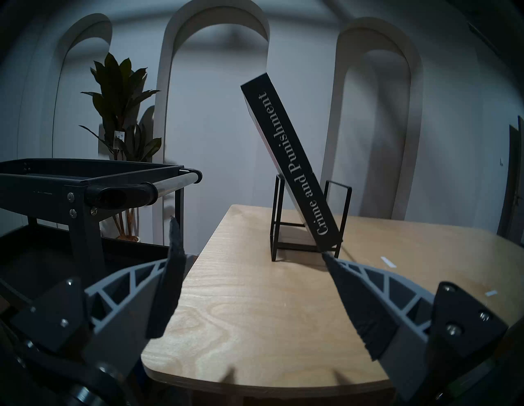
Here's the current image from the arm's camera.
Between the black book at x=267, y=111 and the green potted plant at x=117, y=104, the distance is 142.3 cm.
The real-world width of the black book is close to 4.4 cm.
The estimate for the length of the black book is 26.5 cm.
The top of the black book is 26.4 cm above the table.
